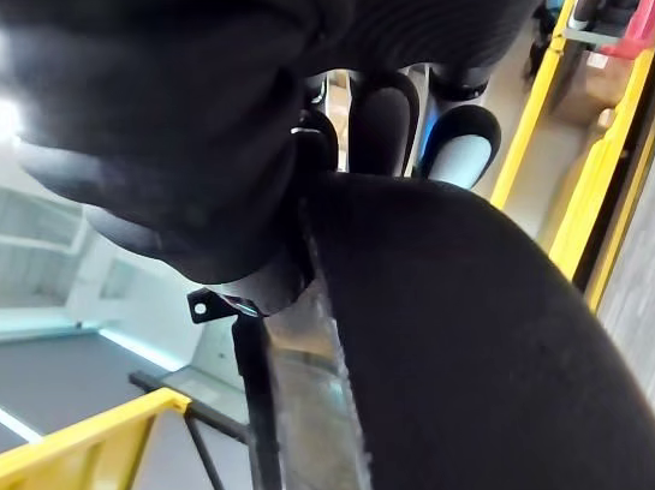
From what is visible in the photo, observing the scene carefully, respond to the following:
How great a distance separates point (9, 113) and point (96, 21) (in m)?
0.034

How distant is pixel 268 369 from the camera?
0.515 feet

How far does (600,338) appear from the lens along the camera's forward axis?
0.230ft

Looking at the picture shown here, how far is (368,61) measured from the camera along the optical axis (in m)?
0.069

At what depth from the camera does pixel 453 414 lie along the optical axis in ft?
0.198

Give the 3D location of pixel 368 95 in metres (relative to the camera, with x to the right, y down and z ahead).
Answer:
(0.012, -0.044, 0.112)

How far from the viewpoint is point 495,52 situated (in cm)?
9.0

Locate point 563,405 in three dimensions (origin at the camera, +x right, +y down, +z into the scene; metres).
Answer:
(0.041, 0.028, 0.065)

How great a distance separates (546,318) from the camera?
2.71 inches

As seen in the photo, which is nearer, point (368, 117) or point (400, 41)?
point (400, 41)

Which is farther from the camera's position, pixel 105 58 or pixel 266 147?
pixel 266 147

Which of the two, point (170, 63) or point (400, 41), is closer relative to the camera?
point (170, 63)

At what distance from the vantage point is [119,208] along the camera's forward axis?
63mm

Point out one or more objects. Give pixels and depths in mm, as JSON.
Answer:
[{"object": "shell", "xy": [474, 358], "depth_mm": 65}]

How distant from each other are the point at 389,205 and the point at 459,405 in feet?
0.137

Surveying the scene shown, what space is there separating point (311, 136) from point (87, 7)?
0.054 meters

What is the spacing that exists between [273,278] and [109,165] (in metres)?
0.046

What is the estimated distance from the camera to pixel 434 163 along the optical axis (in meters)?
0.117
